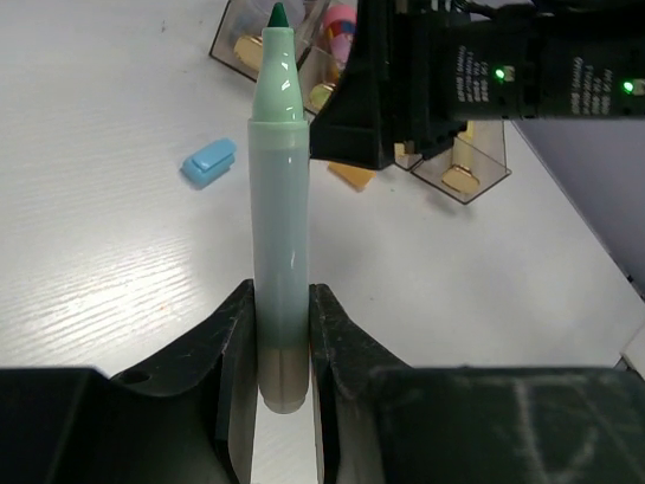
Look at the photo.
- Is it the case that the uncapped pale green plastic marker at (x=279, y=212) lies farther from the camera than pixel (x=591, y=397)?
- Yes.
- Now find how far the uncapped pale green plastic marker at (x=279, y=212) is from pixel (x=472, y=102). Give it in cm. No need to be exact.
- roughly 19 cm
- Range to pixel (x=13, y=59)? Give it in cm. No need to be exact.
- 33 cm or so.
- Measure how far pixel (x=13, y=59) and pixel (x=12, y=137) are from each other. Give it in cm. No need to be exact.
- Roughly 7 cm.
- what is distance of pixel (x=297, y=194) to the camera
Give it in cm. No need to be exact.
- Approximately 11 cm.
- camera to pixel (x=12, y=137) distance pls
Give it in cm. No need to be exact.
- Its depth is about 30 cm.
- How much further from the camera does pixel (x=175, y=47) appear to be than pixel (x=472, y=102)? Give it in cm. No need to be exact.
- It's 15 cm farther away.
